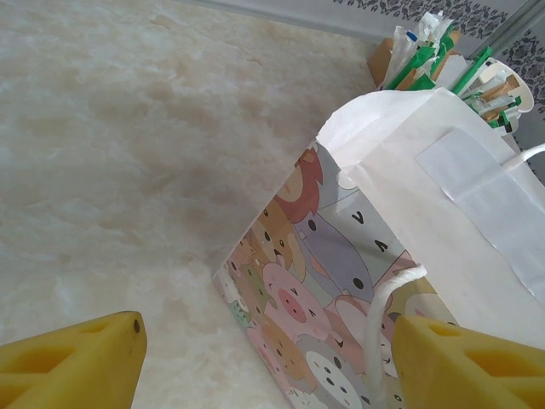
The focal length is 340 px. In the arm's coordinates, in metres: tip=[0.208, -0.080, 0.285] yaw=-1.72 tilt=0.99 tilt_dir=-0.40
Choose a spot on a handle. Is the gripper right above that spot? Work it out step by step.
Handle: at (375, 315)
Going straight down, the gripper lands at: (166, 367)
Gap right in the picture ~ 0.035 m
Gap up in the picture ~ 0.006 m
Picture right, in the arm's axes = (cos(yaw), sin(yaw)) = (cos(-1.72), sin(-1.72)) = (-0.149, -0.989)
Picture up, in the arm's axes = (-sin(yaw), cos(yaw)) = (0.989, -0.149)
Move = gap right * picture right + gap up * picture up = 0.035 * (-0.149, -0.989) + 0.006 * (0.989, -0.149) = (0.001, -0.036) m
New position = tip + move = (0.208, -0.080) + (0.001, -0.036) = (0.209, -0.116) m
Length of the move = sqrt(0.001**2 + (-0.036)**2) = 0.036 m
Lined up (within 0.02 m)? 0.036 >= 0.02, so no
